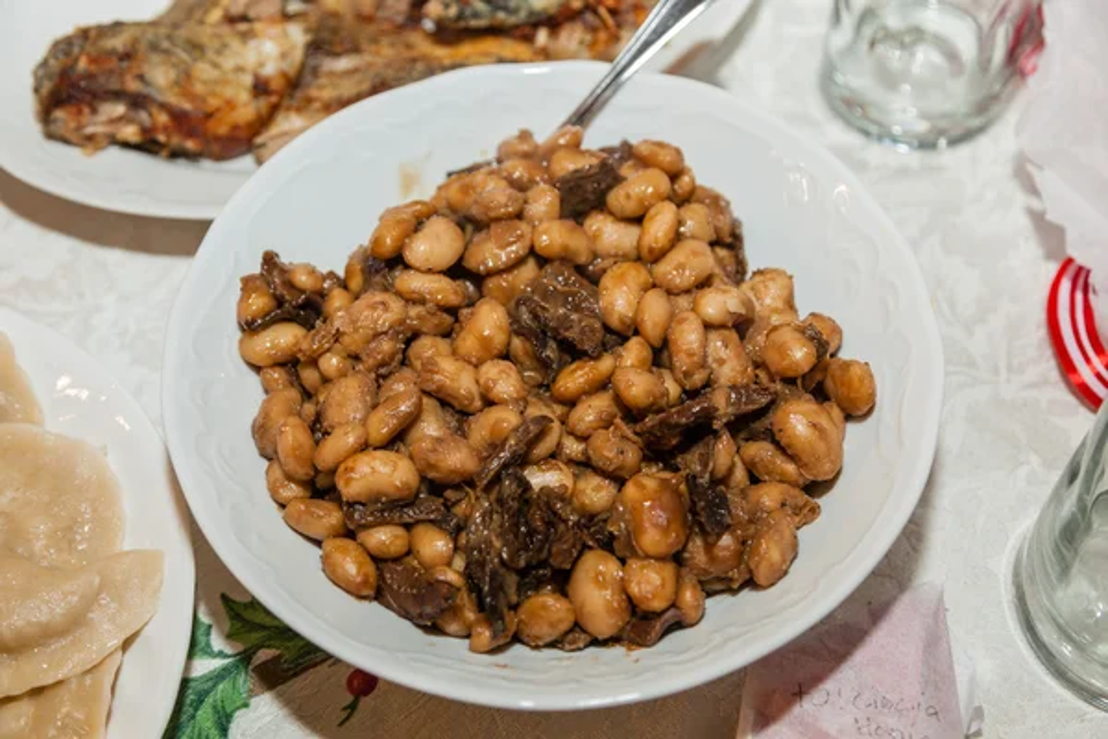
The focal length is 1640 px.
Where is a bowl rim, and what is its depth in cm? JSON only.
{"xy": [662, 682], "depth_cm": 43.6}
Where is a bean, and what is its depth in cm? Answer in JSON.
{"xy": [599, 593], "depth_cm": 45.6}
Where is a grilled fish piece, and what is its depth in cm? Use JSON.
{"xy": [373, 71], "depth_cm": 65.2}
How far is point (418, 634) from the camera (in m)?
0.465
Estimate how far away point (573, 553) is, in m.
0.468
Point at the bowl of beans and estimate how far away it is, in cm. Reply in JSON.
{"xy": [553, 385], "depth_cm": 50.1}
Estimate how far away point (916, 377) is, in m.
0.489
